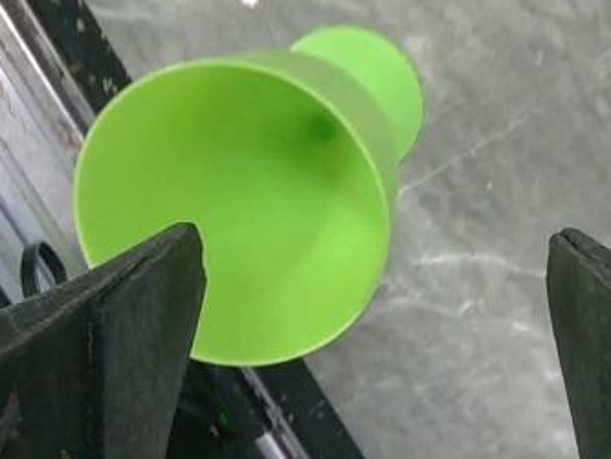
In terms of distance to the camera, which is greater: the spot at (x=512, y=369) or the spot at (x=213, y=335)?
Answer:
spot at (x=512, y=369)
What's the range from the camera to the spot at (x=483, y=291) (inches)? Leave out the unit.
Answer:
14.1
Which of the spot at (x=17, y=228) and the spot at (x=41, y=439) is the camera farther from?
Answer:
spot at (x=17, y=228)
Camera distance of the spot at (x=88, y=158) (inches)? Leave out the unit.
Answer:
7.6
